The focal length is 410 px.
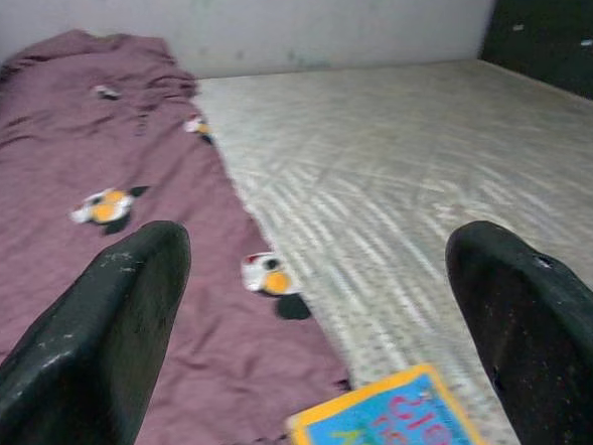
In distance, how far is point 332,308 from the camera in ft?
1.776

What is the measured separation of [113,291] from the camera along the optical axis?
6.6cm

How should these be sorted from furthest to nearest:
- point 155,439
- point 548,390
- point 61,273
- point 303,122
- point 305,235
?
point 303,122 > point 305,235 > point 61,273 > point 155,439 > point 548,390

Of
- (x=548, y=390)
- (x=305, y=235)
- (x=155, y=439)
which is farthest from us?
(x=305, y=235)

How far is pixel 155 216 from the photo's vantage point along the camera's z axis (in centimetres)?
64.1

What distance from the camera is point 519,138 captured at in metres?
1.037

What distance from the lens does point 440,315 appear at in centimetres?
54.0

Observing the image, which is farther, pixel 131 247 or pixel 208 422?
pixel 208 422

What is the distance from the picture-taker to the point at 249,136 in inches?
37.31

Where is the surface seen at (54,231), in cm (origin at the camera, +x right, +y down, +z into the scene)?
(-36.6, 1.3, 61.5)

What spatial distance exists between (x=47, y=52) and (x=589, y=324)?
1237mm

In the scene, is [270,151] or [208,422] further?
[270,151]

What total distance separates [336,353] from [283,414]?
0.361 feet

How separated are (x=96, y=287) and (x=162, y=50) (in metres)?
1.226

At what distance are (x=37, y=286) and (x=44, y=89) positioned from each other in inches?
23.60

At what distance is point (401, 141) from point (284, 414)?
747 mm

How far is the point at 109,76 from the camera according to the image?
99.9cm

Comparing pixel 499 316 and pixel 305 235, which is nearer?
pixel 499 316

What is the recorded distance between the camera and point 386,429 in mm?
388

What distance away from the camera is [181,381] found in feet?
1.381

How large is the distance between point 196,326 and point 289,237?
230 millimetres

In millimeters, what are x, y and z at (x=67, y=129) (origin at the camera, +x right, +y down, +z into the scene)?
(-473, -193, 840)

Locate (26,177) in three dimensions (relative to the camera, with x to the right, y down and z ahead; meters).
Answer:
(-0.477, -0.079, 0.717)
